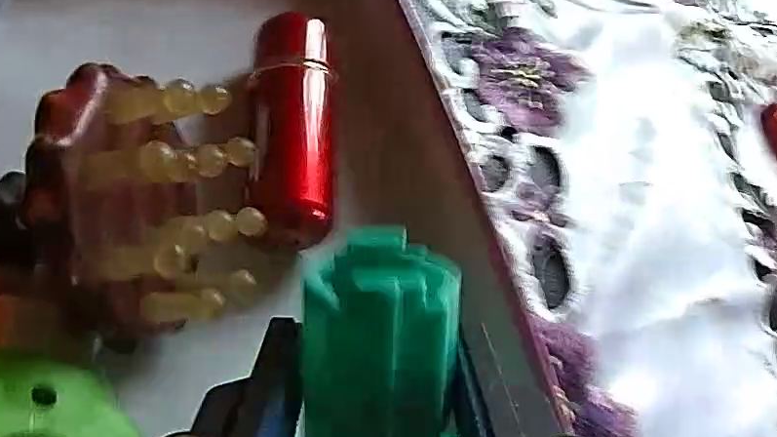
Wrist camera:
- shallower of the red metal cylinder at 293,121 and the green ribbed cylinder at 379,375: the green ribbed cylinder
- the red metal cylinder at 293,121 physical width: 2.2 centimeters
